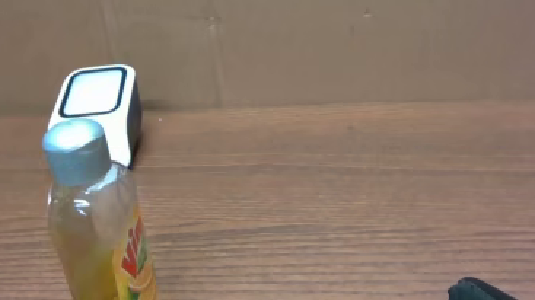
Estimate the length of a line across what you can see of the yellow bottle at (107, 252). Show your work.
True span ≈ 4.5 cm
Endpoints: (63, 265), (146, 242)
Span in pixels = √((146 - 63)² + (265 - 242)²) = 86 px
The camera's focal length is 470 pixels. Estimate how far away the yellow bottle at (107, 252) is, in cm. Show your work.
Distance from the camera = focal length · true span / span in pixels = 470 · 4.5 / 86 = 24.6 cm
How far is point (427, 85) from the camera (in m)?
0.584
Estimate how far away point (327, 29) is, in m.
0.582
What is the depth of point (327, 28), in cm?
58.2
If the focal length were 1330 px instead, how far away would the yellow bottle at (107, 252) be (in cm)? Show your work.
Distance from the camera = focal length · true span / span in pixels = 1330 · 4.5 / 86 = 69.6 cm
